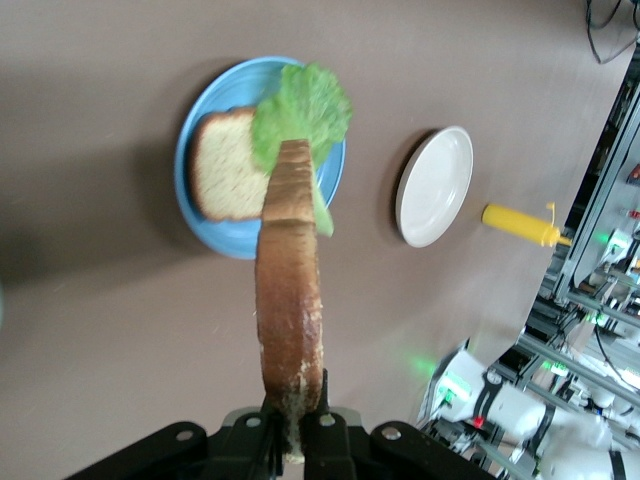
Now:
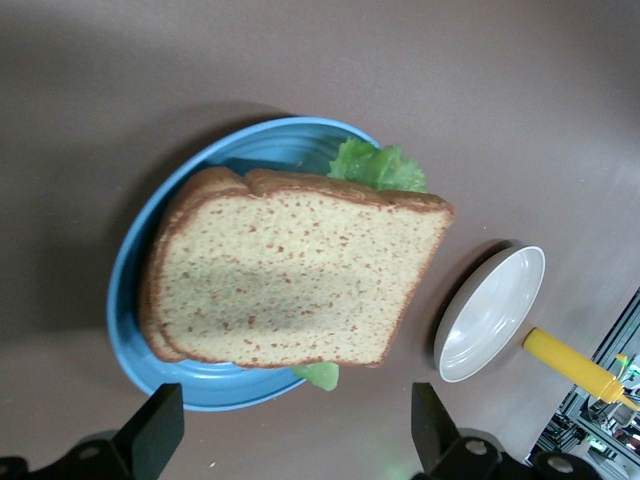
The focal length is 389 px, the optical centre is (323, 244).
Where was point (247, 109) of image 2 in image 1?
[220, 61]
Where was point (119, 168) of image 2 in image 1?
[159, 110]
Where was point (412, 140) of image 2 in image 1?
[333, 62]
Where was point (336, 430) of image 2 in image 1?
[336, 293]
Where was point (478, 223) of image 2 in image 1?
[405, 117]
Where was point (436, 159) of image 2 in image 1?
[355, 72]
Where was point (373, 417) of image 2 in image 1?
[363, 283]
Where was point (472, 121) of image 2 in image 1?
[375, 39]
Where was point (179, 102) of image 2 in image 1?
[182, 65]
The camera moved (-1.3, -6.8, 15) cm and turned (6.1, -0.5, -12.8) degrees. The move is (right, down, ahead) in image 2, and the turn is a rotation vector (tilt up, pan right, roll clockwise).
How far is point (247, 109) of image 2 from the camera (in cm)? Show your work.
In image 1: (220, 61)
Lens distortion: small
Without the rotation = (220, 61) rotated by (-6.1, 0.5, 12.8) degrees = (265, 93)
Disparity in x = 265 - 247 = 18 px
Pixels from centre = 265 - 323 = -58 px
Depth = (focal length * move right - pixels from centre * move ahead) / disparity = (389 * (-1.3) - (-58) * 15) / 18 = (-505.7 - (-870)) / 18 = 364.3 / 18 = 20.2 cm
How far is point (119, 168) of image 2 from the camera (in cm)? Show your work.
In image 1: (159, 110)
Lens distortion: small
Without the rotation = (159, 110) rotated by (-6.1, 0.5, 12.8) degrees = (196, 124)
Disparity in x = 196 - 119 = 77 px
Pixels from centre = 196 - 323 = -127 px
Depth = (focal length * move right - pixels from centre * move ahead) / disparity = (389 * (-1.3) - (-127) * 15) / 77 = (-505.7 - (-1905)) / 77 = 1399.3 / 77 = 18.2 cm
